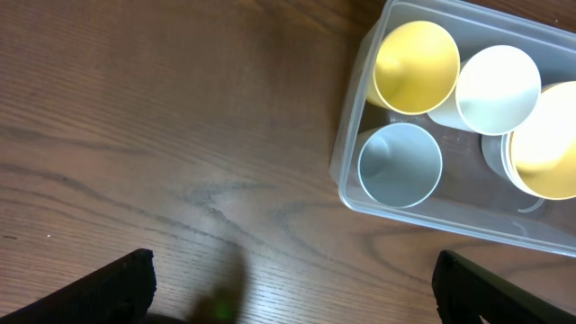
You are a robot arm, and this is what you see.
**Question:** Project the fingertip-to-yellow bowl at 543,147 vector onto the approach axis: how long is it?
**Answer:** 23.7 cm

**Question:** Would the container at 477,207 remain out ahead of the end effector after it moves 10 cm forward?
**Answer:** yes

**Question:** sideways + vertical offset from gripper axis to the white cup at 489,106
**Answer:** right: 18.5 cm, up: 0.0 cm

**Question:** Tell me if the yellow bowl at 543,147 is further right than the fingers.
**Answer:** yes

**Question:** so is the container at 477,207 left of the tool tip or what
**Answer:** no

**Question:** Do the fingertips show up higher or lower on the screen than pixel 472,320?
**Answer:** higher

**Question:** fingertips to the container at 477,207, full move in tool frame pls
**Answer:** right: 23.3 cm, down: 13.8 cm, forward: 23.0 cm

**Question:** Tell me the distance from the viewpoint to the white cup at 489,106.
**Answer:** 26.9 cm

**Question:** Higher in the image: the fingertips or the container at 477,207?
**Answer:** the container at 477,207

